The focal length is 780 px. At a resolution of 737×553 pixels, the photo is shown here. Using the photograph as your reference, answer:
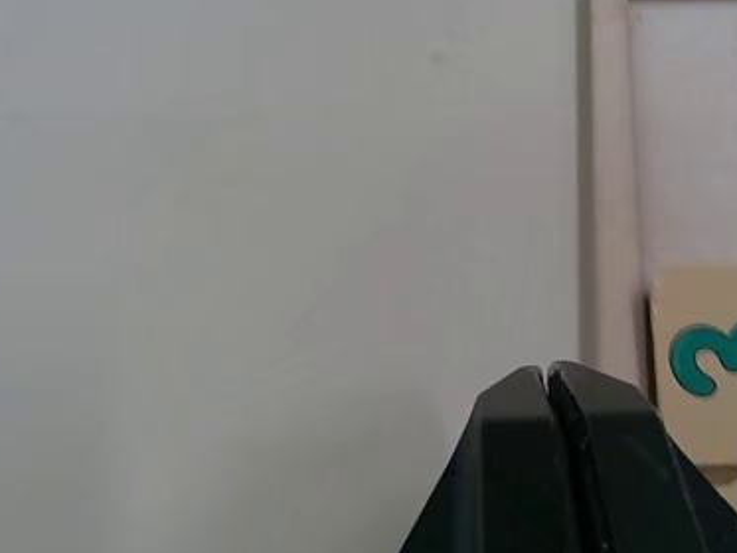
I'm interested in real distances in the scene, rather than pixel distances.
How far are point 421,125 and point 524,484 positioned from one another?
0.351 ft

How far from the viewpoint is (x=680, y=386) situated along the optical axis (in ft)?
0.40

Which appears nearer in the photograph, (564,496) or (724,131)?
(564,496)

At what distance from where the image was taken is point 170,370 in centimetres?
14.2

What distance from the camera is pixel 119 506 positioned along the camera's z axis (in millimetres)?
130

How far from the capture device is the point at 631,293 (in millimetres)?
132

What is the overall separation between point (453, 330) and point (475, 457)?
6.3 cm

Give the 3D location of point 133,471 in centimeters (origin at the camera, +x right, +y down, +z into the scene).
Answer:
(-3.8, 3.2, 13.3)

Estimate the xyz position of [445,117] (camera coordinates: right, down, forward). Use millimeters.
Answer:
(16, -33, 163)

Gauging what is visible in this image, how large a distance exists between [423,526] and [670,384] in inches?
2.71

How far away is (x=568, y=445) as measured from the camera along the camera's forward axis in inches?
3.00

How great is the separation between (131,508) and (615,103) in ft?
0.39

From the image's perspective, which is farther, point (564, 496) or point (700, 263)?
point (700, 263)

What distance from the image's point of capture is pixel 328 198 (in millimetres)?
157

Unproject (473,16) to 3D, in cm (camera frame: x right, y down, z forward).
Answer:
(2.4, -5.9, 17.8)

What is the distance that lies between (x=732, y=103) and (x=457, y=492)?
11.8 cm

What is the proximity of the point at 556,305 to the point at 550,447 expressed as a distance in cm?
6.4

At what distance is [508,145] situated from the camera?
15.6 centimetres

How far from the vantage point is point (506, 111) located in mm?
161

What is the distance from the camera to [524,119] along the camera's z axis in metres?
0.16
